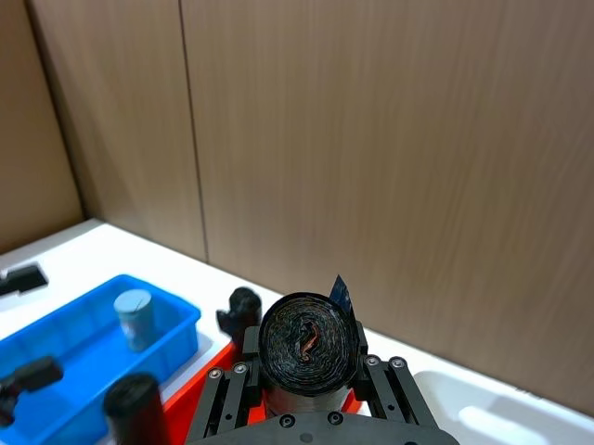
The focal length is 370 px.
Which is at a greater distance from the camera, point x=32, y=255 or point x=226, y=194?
Point x=32, y=255
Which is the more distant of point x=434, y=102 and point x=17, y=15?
Point x=17, y=15
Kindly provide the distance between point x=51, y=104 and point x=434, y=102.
790 mm
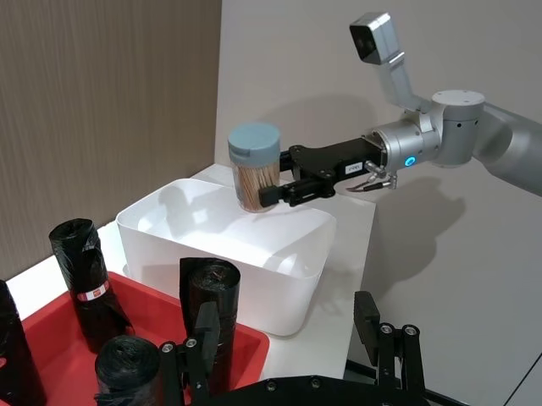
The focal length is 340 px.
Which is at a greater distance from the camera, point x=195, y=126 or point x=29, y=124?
Point x=195, y=126
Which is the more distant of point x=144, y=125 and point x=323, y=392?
Point x=144, y=125
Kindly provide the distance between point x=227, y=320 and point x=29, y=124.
404 mm
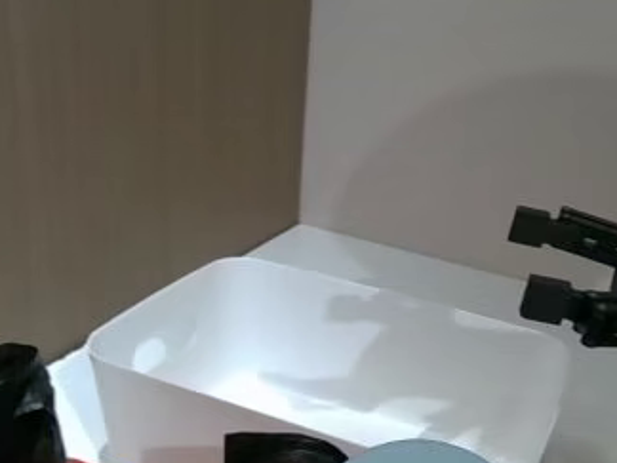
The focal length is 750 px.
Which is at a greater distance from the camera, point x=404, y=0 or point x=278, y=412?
Point x=404, y=0
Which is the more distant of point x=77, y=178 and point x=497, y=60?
Point x=497, y=60
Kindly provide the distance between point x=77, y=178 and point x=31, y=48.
116 mm
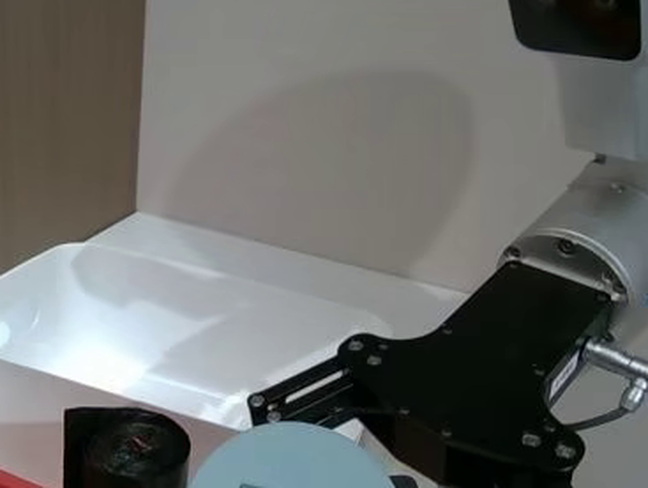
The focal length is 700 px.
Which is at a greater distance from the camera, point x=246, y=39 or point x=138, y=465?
Point x=246, y=39
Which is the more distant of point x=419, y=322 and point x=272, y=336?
Point x=419, y=322
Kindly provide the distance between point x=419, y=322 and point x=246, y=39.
414 mm
